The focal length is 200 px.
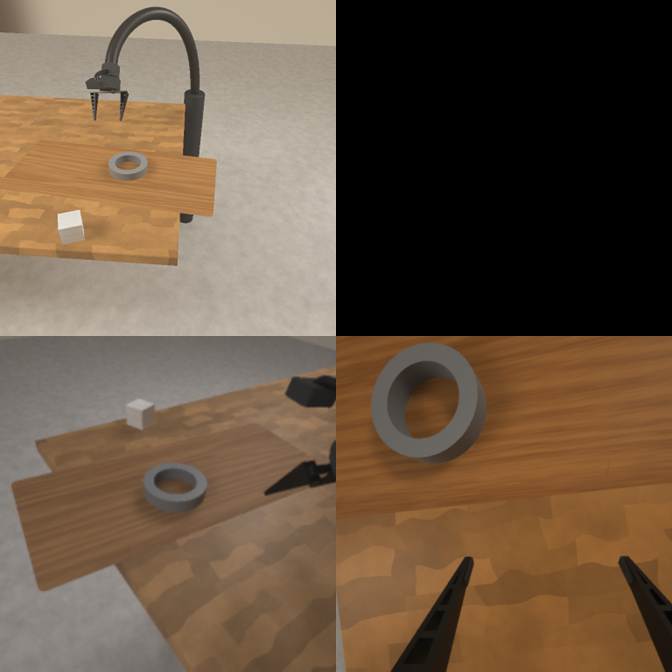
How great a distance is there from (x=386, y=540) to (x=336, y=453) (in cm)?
12.1

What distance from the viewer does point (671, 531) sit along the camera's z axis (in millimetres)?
159

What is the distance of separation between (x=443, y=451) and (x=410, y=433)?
0.215ft

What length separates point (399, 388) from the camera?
216 mm

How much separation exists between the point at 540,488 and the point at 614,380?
123mm

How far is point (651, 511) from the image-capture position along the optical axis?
0.163 metres

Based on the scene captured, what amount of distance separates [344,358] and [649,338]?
0.334 m

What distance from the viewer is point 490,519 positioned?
20.1 cm

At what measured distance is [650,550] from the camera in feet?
0.533

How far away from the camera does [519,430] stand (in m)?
0.197

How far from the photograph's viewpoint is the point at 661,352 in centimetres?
16.6

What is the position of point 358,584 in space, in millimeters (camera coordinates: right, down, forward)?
(-158, 89, 237)

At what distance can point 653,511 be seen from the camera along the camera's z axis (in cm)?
16.3

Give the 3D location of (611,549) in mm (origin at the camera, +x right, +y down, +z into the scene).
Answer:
(99, 41, 171)

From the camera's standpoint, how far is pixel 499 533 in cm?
19.9

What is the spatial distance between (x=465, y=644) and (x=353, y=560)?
0.509 ft

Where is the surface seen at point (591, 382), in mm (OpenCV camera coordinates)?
(84, -116, 181)
